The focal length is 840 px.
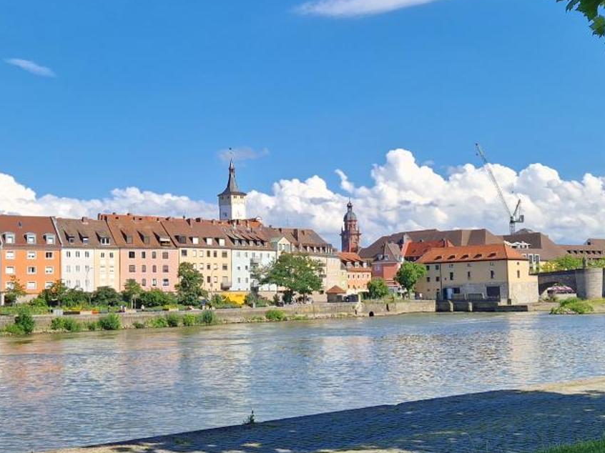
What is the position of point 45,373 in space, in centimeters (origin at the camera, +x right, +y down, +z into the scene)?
(-1228, 703, 3958)

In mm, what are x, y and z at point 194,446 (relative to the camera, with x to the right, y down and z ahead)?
(-1668, 3397, 12834)

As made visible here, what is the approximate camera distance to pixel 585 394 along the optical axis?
17343mm

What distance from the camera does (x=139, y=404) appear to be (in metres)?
27.3

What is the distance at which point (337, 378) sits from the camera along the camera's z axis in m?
34.5

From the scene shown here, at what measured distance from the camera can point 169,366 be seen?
4173cm

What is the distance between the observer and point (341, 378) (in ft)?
113

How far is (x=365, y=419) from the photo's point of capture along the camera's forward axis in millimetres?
15427

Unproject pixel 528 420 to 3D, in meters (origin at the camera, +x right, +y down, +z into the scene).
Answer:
(3.75, 3.24, 14.04)

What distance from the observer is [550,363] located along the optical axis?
38.7 meters

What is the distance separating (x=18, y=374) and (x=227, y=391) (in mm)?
14005

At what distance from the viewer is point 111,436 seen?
66.8 ft

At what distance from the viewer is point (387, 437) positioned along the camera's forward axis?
13.1 m

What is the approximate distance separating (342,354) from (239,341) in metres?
15.1

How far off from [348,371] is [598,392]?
69.3 feet
